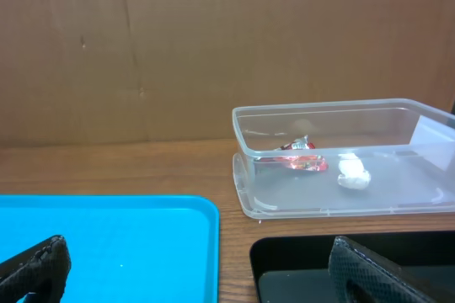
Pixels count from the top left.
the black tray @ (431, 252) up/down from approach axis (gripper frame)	down: 0.147 meters
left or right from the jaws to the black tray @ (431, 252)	right
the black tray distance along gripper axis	0.146 meters
